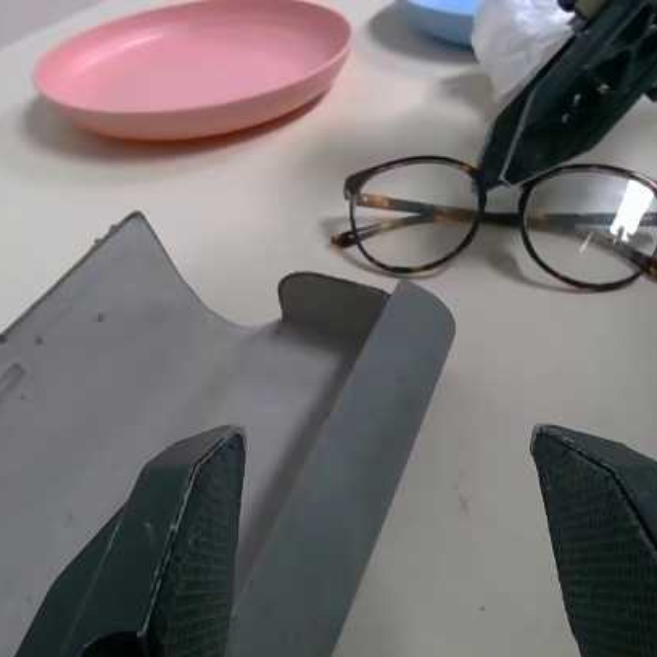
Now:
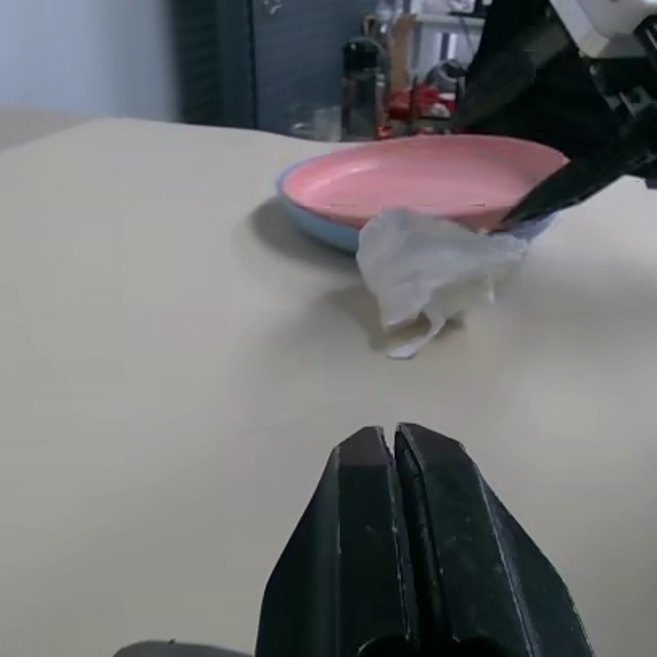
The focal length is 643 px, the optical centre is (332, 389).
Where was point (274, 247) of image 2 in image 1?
[392, 48]
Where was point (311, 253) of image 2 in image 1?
[427, 50]
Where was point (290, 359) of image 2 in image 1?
[409, 133]
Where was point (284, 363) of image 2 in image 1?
[404, 135]
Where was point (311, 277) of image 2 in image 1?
[428, 70]
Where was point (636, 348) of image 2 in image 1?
out of view
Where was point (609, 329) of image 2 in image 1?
out of view
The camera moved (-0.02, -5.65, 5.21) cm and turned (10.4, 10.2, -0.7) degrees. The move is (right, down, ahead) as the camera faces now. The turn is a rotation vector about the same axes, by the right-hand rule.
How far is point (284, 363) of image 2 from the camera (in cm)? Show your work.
Same point in image 1: (404, 135)
Lens distortion: small
Without the rotation = (404, 135) rotated by (-10.4, -10.2, 0.7) degrees = (290, 263)
Disparity in y = 263 − 363 = -100 px
Pixels from centre = 263 − 389 = -126 px
Depth = (focal length × move down − pixels from centre × move ahead) ÷ disparity = (643 × (-5.65) − (-126) × 5.21) ÷ (-100) = (-3632.95 − (-656.46)) ÷ (-100) = -2976.49 ÷ (-100) = 29.8 cm
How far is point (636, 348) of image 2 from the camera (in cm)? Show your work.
Same point in image 1: out of view, so can't triangulate
Estimated depth ≈ 31.0 cm
